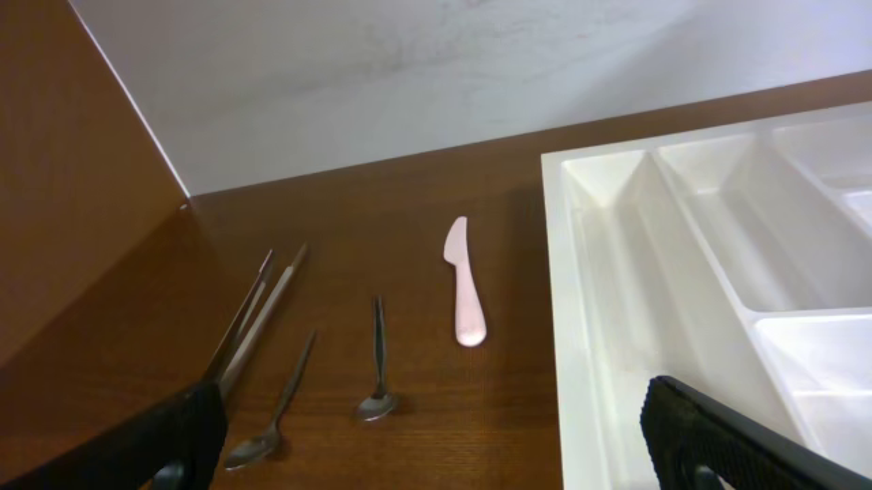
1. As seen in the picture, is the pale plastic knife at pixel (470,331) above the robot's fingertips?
Yes.
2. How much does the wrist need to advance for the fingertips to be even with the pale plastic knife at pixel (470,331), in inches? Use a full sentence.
Ignoring sideways offset, the pale plastic knife at pixel (470,331) is ahead of the fingertips along the gripper's pointing direction by 7.3 in.
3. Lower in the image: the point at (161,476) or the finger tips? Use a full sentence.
In the image, the point at (161,476) appears lower than the finger tips.
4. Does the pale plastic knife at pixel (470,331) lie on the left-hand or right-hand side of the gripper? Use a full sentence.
Aligning the TCP with the pale plastic knife at pixel (470,331) requires a shift to the right.
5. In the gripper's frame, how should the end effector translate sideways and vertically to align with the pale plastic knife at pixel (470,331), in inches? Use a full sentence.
Aligning the claw with the pale plastic knife at pixel (470,331) in the end effector's frame takes 0.9 in right and 4.8 in down.
